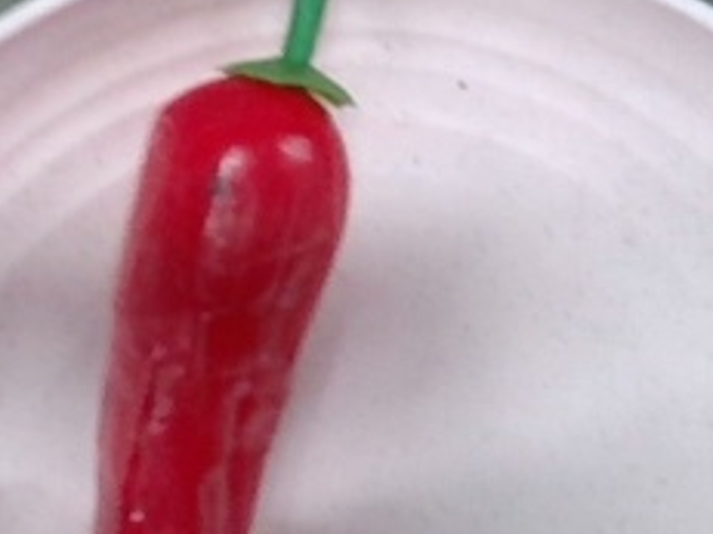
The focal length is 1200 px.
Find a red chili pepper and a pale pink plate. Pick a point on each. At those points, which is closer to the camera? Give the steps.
Red chili pepper: at (211, 359), depth ~ 16.7 cm
Pale pink plate: at (665, 418), depth ~ 18.7 cm
Depths: 16.7 < 18.7
Answer: red chili pepper
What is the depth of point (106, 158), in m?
0.18
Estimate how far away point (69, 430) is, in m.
0.19
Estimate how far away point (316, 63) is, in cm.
18.1
